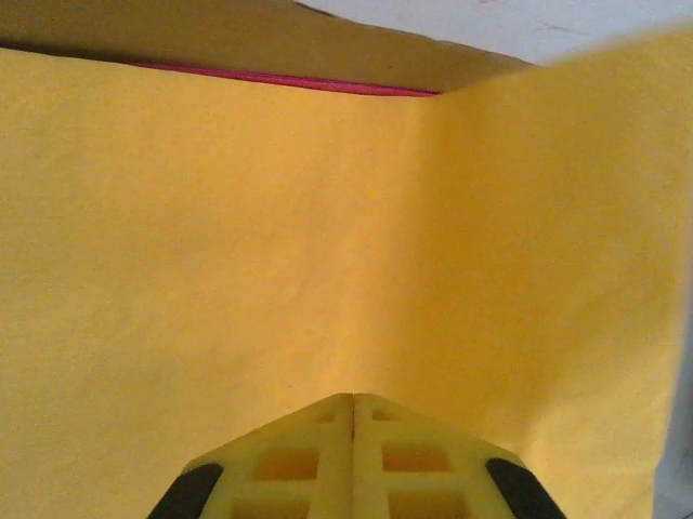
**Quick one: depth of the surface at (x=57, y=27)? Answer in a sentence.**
Seen from the camera, the surface at (x=57, y=27) lies at a depth of 9.7 centimetres.

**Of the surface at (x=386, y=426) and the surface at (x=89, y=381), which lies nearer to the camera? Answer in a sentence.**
When the surface at (x=386, y=426) and the surface at (x=89, y=381) are compared by distance to the camera, the closer is the surface at (x=386, y=426).

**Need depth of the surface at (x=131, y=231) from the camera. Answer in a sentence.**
The distance from the camera to the surface at (x=131, y=231) comes out to 11.9 centimetres.

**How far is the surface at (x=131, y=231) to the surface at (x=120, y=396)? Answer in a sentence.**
From the surface at (x=131, y=231) to the surface at (x=120, y=396) it is 4.8 centimetres.

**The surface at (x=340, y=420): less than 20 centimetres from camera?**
yes

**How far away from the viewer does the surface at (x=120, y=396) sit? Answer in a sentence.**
The distance from the camera to the surface at (x=120, y=396) is 12.2 centimetres.

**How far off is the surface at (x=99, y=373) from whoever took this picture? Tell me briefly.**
The depth at the surface at (x=99, y=373) is 11.9 centimetres.

